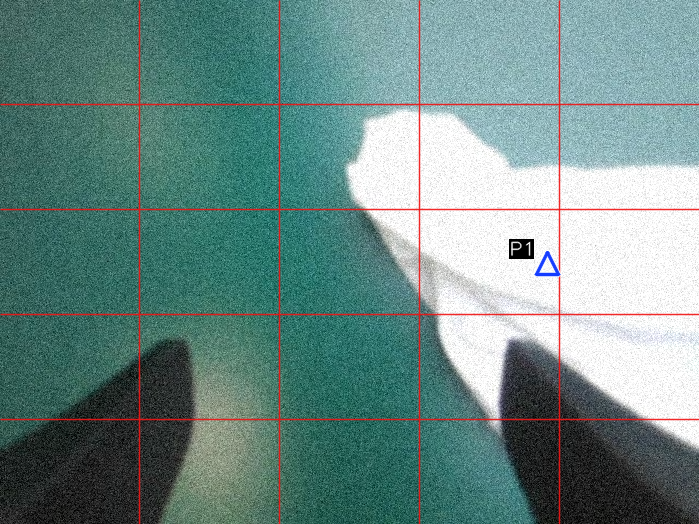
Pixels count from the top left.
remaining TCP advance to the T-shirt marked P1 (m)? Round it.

0.18

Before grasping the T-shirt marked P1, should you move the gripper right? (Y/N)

Y

